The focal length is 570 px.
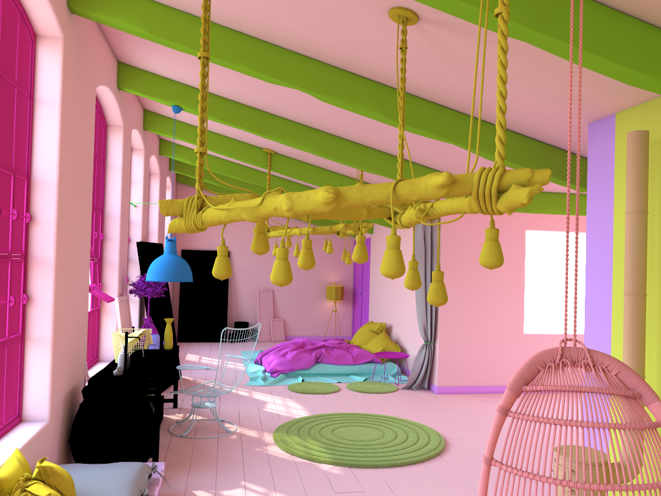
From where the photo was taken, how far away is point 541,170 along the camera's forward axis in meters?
2.17

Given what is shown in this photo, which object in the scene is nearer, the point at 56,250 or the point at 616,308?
the point at 616,308

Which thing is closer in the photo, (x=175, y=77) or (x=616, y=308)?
(x=616, y=308)

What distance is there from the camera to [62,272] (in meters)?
4.46

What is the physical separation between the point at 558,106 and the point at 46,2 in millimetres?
3726

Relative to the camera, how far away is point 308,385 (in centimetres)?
893

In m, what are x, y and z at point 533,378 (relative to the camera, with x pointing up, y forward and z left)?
(-0.52, 2.40, -0.85)

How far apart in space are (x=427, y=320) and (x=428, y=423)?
82.3 inches

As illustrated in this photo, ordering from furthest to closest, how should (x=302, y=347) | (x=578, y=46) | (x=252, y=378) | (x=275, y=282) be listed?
(x=302, y=347) > (x=252, y=378) > (x=578, y=46) > (x=275, y=282)

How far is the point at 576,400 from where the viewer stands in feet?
7.43

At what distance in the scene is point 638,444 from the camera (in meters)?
2.19

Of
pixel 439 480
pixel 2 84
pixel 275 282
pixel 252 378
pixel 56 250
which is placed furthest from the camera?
pixel 252 378

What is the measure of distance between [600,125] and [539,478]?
302 centimetres

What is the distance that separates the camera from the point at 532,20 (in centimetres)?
285

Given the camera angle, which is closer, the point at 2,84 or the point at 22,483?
the point at 22,483

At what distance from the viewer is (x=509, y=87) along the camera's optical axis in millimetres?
4184

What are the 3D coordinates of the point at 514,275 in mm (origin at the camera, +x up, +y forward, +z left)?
(-328, 9016, -2902)

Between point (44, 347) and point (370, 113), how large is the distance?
124 inches

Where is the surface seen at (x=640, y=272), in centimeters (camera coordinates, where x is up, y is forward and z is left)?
(-11, 351, -190)

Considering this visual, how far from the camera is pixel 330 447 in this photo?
5.89 m

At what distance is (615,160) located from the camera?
13.4ft

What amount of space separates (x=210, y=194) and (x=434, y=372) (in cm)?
768

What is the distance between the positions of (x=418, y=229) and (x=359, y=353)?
271cm
